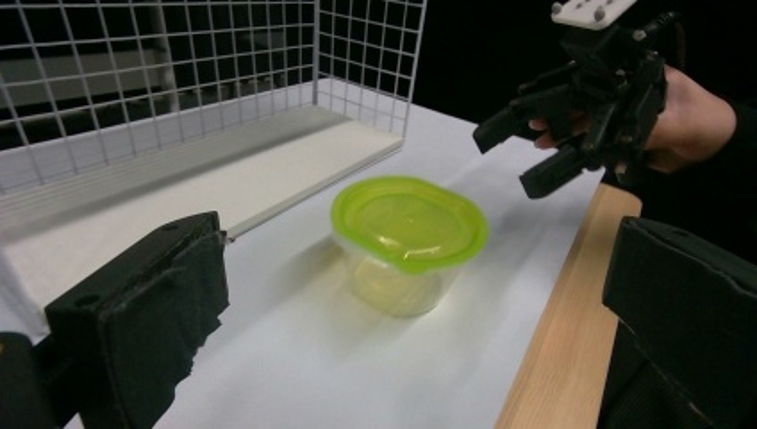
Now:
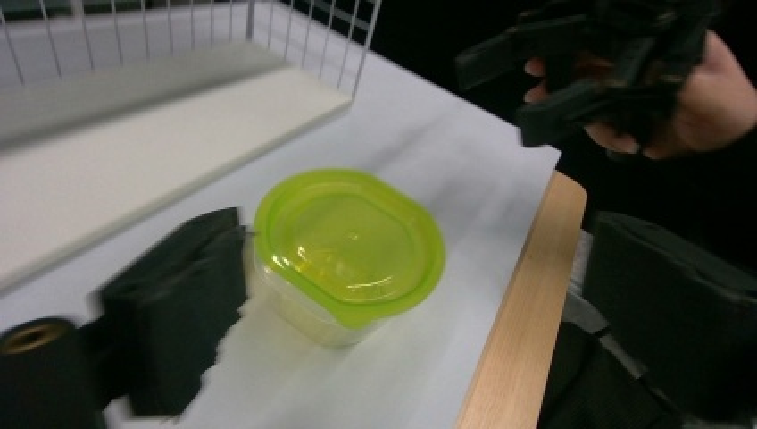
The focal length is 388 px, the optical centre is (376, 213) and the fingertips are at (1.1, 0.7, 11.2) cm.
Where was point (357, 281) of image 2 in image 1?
[416, 248]
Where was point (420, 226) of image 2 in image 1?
[464, 211]
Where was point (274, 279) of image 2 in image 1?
[350, 248]
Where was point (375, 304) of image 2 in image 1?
[431, 260]
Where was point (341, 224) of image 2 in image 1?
[400, 213]
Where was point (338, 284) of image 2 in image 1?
[401, 250]
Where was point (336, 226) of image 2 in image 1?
[396, 214]
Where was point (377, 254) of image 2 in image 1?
[430, 231]
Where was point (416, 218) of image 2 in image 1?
[461, 206]
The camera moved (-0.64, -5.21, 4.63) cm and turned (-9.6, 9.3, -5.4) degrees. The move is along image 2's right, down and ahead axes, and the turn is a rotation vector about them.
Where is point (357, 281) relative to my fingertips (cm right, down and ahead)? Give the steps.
In image 1: (416, 248)
Lens distortion: small
With the camera's turn undone = (416, 248) rotated by (9.6, -9.3, 5.4) degrees = (352, 183)
Parallax in y = 183 - 281 = -98 px
Pixels from centre = 183 - 213 = -30 px
Depth = (focal length * move down - pixels from centre * move ahead) / parallax = (388 * (-5.21) - (-30) * 4.63) / (-98) = (-2021.48 - (-138.9)) / (-98) = -1882.58 / (-98) = 19.2 cm
Right of the camera = (x - centre x) * depth / focal length = (357 - 376) * 19.2 / 388 = -0.9 cm
Down from the camera = (y - centre y) * depth / focal length = (281 - 213) * 19.2 / 388 = 3.4 cm
From the fingertips = (right, down, depth) - fingertips = (-0.9, 3.4, 19.2) - (1.1, 0.7, 11.2) = (-2.0, 2.7, 8.0) cm
Between the fingers? no
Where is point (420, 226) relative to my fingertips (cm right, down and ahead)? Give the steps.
In image 1: (464, 211)
Lens distortion: small
With the camera's turn undone = (464, 211) rotated by (9.6, -9.3, 5.4) degrees = (403, 151)
Parallax in y = 151 - 226 = -75 px
Pixels from centre = 151 - 213 = -62 px
Depth = (focal length * move down - pixels from centre * move ahead) / parallax = (388 * (-5.21) - (-62) * 4.63) / (-75) = (-2021.48 - (-287.06)) / (-75) = -1734.42 / (-75) = 23.1 cm
Right of the camera = (x - centre x) * depth / focal length = (420 - 376) * 23.1 / 388 = 2.6 cm
Down from the camera = (y - centre y) * depth / focal length = (226 - 213) * 23.1 / 388 = 0.8 cm
From the fingertips = (right, down, depth) - fingertips = (2.6, 0.8, 23.1) - (1.1, 0.7, 11.2) = (1.5, 0.1, 11.9) cm
Between the fingers? no
